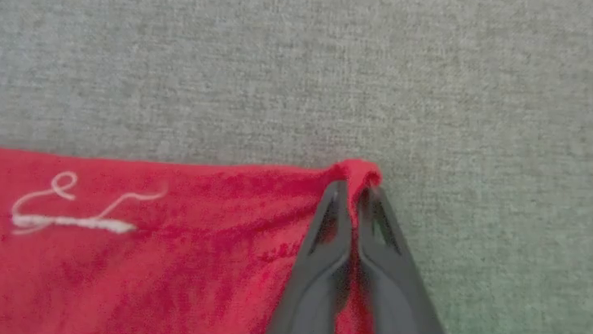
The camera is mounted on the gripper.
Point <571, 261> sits 9.7 centimetres from the camera.
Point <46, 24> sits 11.4 centimetres from the camera.
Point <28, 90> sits 11.0 centimetres from the camera.
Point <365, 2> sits 11.1 centimetres from the camera.
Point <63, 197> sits 9.9 centimetres from the camera.
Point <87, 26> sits 11.3 centimetres from the camera.
